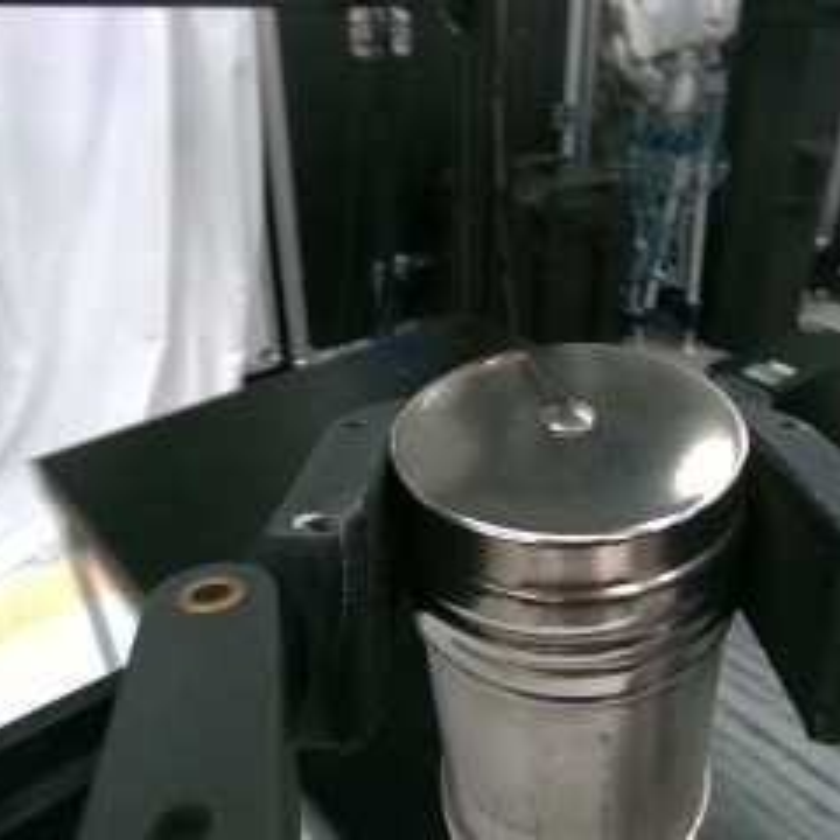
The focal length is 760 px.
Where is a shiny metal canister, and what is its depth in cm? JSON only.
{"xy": [565, 586], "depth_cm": 7.4}
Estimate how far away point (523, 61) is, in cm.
215.9
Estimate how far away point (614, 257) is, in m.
2.096
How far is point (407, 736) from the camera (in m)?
0.167
